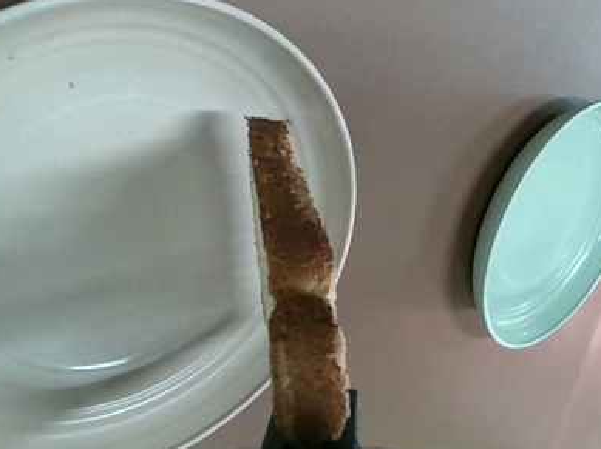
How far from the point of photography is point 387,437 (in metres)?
0.442

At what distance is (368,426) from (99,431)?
0.211 m

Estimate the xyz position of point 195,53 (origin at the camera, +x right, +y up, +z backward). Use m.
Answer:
(-0.039, 0.064, -0.224)

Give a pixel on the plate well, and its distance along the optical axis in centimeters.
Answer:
(42, 269), 21.9 centimeters

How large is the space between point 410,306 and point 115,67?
0.253 metres

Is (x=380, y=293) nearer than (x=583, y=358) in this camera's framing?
Yes

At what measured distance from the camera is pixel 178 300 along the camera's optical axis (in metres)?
0.256

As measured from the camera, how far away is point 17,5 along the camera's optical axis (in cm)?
18.1

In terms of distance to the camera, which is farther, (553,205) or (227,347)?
(553,205)

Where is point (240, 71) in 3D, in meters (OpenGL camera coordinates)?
(-0.023, 0.060, -0.237)

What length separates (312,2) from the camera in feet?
0.844

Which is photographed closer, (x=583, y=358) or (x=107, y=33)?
(x=107, y=33)

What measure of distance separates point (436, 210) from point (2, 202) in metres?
0.245

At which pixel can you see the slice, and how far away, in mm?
[297, 286], 141 mm

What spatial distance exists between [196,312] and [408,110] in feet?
0.502

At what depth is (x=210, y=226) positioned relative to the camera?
0.252 metres

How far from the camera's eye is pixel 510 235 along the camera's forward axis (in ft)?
1.402

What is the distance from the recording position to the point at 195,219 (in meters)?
0.247

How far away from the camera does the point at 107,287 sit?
23.5 cm
